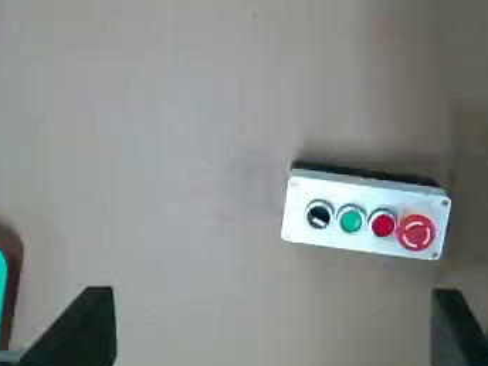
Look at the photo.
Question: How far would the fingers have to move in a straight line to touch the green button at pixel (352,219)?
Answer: ~414 mm.

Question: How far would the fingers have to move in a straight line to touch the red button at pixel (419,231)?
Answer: ~420 mm.

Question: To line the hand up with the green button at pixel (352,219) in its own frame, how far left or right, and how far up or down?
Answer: 49 mm right, then 102 mm down.

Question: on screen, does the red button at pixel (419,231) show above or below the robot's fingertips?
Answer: Above.

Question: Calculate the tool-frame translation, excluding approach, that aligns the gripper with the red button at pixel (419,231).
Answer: 115 mm right, then 112 mm down.

